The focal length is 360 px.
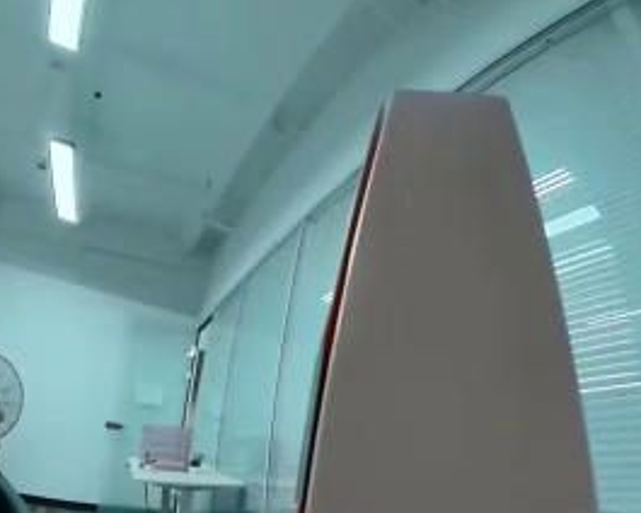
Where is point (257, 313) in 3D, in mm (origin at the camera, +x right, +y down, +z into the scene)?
(-411, 356, 2414)

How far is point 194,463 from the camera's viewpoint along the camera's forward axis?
7.659ft

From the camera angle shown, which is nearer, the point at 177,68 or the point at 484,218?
the point at 484,218

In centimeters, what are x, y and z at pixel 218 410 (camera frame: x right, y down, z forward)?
(-77.7, 106.7, 256.4)

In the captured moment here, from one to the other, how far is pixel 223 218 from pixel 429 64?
270.7cm

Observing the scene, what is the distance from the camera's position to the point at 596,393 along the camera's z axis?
1.709 feet

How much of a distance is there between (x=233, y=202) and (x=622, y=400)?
11.523 ft

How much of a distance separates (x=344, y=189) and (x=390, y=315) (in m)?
1.863

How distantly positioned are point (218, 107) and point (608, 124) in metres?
2.695

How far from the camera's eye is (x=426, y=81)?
1.529 m

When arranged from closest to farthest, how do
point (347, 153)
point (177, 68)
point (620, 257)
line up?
1. point (620, 257)
2. point (347, 153)
3. point (177, 68)

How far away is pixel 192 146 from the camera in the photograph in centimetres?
321.7

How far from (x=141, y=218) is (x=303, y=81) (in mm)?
2567

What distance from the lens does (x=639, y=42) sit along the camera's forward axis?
695 mm

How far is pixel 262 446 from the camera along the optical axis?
1.772 meters

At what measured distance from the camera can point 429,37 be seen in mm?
1690

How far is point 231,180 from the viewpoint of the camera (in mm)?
3374

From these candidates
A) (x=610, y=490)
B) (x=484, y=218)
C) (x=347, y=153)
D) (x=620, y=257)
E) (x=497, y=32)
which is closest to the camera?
(x=484, y=218)

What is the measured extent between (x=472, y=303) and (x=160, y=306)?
435.5cm

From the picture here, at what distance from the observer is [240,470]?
193.8 cm

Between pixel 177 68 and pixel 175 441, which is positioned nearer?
pixel 175 441

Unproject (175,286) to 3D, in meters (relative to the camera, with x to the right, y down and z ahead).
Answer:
(-1.602, 0.295, 4.142)

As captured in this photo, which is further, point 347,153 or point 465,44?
point 347,153
